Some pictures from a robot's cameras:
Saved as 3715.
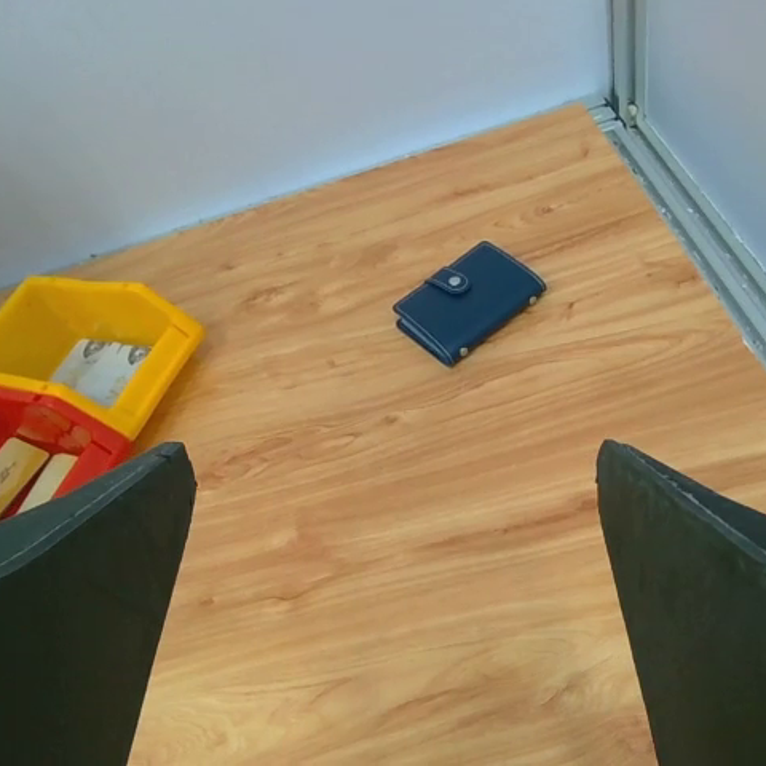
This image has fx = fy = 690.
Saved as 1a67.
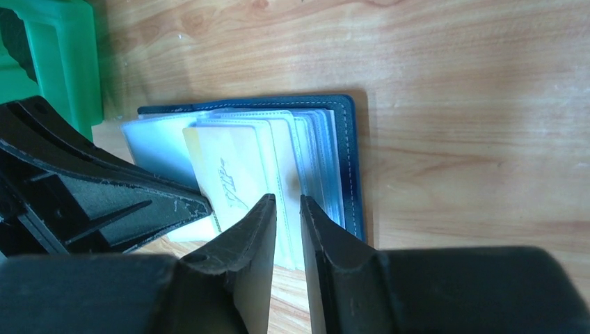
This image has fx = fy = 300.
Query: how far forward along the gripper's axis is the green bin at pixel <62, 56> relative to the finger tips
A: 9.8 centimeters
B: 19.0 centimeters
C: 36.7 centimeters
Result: A
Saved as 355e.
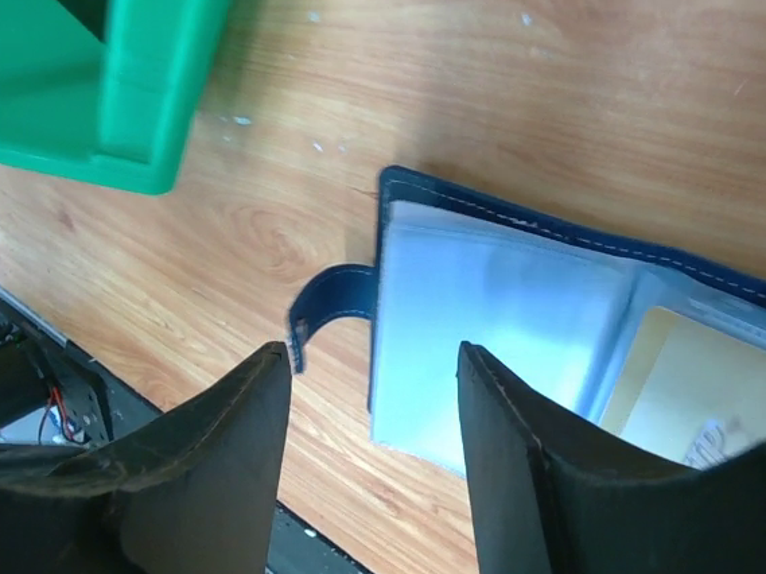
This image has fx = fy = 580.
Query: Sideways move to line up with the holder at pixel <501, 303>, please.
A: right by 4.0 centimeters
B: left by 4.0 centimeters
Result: A
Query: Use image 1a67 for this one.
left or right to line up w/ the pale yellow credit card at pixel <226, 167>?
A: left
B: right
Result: A
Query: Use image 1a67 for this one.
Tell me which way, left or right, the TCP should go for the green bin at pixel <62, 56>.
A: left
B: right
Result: A
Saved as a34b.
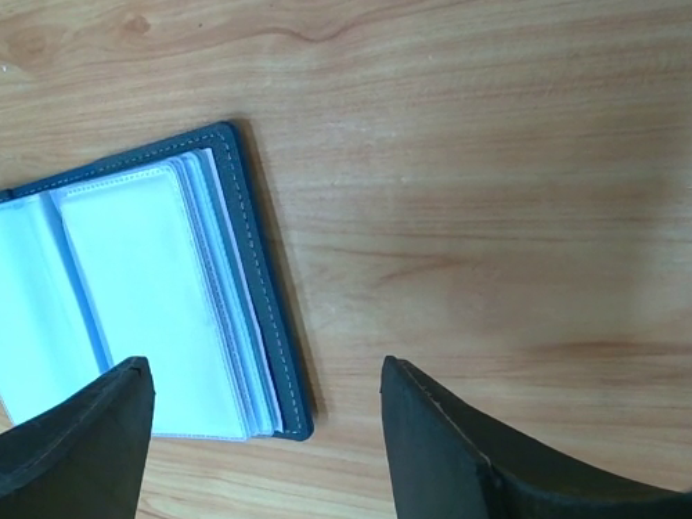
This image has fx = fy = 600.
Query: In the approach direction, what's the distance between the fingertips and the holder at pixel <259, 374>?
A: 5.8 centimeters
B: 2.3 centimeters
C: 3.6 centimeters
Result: B
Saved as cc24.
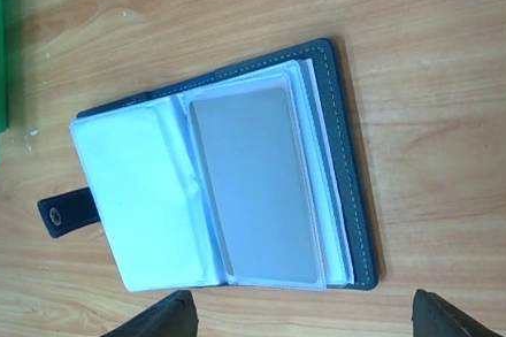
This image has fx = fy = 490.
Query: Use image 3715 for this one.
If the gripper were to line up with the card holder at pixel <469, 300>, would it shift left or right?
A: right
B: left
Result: A
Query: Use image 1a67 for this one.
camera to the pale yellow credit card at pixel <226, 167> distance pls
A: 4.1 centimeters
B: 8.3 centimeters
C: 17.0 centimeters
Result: C
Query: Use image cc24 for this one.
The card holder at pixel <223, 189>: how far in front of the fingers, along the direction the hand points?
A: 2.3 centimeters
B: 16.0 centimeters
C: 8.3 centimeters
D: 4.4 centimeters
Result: C
